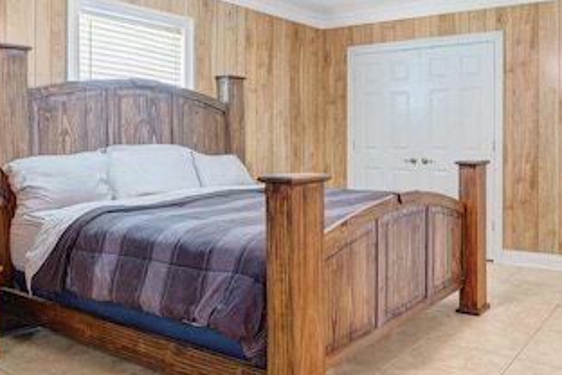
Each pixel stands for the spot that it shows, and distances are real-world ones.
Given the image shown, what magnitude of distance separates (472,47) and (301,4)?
6.04 ft

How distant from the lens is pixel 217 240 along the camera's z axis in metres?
2.32

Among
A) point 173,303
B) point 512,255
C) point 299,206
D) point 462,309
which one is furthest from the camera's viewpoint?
point 512,255

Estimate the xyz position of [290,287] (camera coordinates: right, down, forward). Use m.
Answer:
(0.05, 0.35, 1.94)

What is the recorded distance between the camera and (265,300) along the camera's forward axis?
6.80ft

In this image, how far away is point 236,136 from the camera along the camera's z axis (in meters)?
4.97

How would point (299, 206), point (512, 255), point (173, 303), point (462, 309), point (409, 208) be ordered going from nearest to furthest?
point (299, 206)
point (173, 303)
point (409, 208)
point (462, 309)
point (512, 255)

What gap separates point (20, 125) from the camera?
3.57m

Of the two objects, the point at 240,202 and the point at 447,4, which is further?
the point at 447,4

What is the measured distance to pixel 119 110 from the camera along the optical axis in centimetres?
413

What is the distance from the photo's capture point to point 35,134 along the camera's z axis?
3682 mm

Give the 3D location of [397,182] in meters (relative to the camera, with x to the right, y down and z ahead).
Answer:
(1.26, -0.05, 5.66)

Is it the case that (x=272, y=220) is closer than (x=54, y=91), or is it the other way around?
(x=272, y=220)

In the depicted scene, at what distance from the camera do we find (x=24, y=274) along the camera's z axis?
135 inches

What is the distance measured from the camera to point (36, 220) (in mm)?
3276

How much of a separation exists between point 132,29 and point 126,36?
8 centimetres

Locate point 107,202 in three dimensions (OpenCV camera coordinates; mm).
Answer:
(-962, 78, 3243)

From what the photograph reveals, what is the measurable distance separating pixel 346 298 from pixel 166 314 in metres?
0.76

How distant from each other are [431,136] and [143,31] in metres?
2.88

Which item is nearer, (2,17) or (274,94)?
(2,17)

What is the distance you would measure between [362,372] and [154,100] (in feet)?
8.77

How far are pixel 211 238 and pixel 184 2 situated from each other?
2.97 m

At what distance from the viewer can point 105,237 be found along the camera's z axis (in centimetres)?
278
